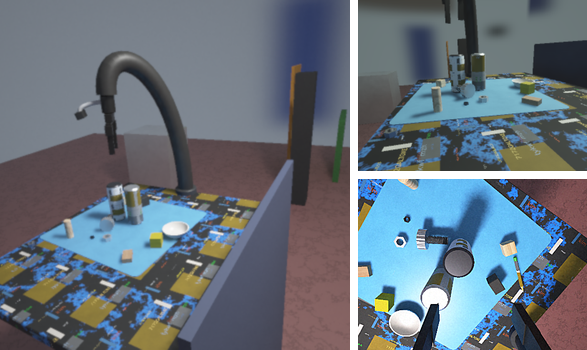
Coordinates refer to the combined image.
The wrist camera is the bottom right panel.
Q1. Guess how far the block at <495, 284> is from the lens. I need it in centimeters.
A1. I'd say 36.1 centimeters.

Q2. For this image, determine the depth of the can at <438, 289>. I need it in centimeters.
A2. Approximately 25.1 centimeters.

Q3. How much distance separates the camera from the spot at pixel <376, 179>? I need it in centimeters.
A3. That's 31.4 centimeters.

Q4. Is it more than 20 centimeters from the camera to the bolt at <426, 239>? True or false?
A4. True.

